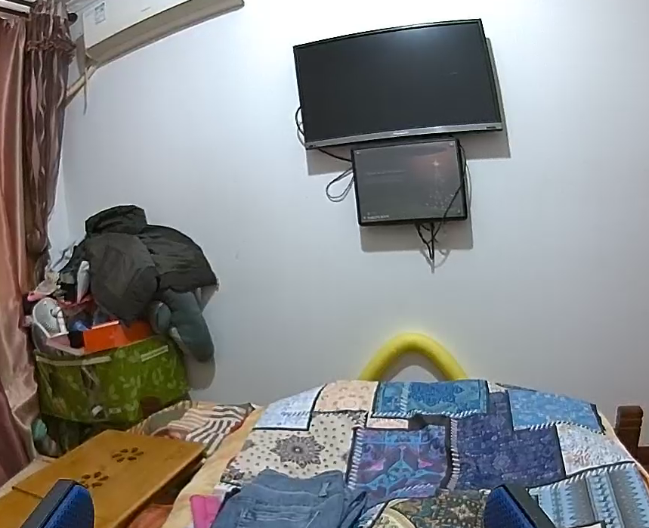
Which is nearer to us in this shot, the point at (257, 269) or the point at (102, 346)?
Answer:
the point at (102, 346)
Depth to the point at (86, 11), please.
Answer:
~6.4 ft
From the camera's viewpoint, is the point at (127, 130) closer in than the point at (518, 147)?
Answer:
no
is the camera less than 8.3 ft away from the point at (220, 110)
Answer:
yes
If I'm looking through this camera, how far away is the point at (264, 299)?
Answer:
~6.3 ft
dist the point at (220, 110) to the point at (102, 346)?
Answer:
~3.6 ft
